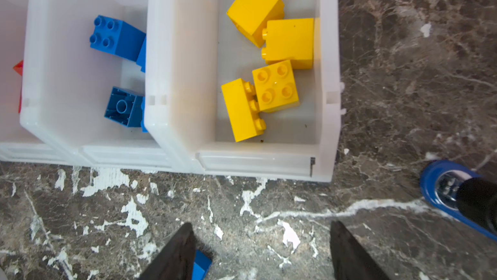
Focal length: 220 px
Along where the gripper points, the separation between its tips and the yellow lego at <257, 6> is 14.0cm.
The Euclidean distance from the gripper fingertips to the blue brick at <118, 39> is 21.1cm.
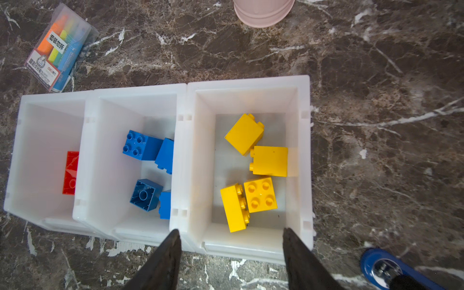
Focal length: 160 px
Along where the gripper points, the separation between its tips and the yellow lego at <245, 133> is 12.1cm.
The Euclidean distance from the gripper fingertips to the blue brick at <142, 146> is 17.6cm.
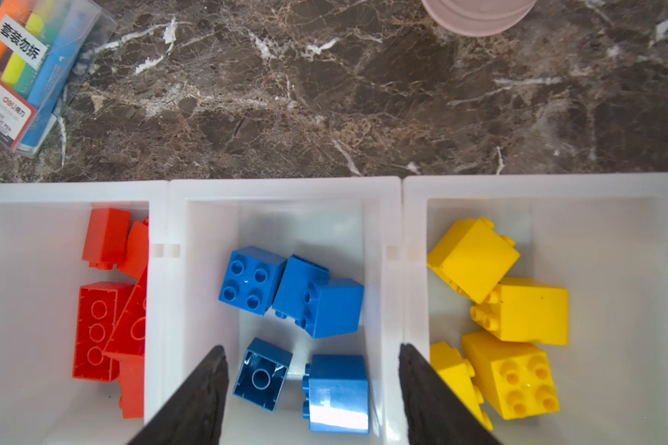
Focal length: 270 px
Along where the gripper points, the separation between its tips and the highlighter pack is 19.4cm.
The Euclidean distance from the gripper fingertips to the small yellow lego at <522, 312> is 14.5cm.
